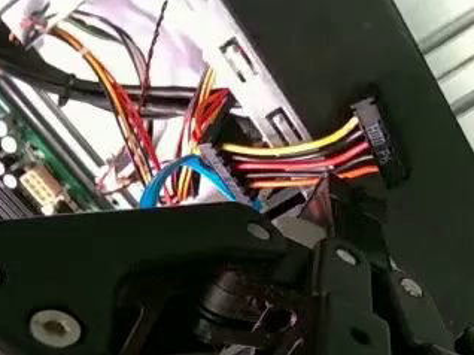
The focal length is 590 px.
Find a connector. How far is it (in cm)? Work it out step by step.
Position in the image: (388, 157)
Opposite edges: (363, 101), (399, 182)
Size in the image = sqrt((399 - 363)^2 + (182 - 101)^2) = 89 px
Real size: about 2.3 cm
Distance from the camera = focal length * real size / size in the image = 590 * 2.3 / 89 = 15.2 cm
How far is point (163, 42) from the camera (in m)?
0.31
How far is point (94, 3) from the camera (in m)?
0.30
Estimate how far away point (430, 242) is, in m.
0.18
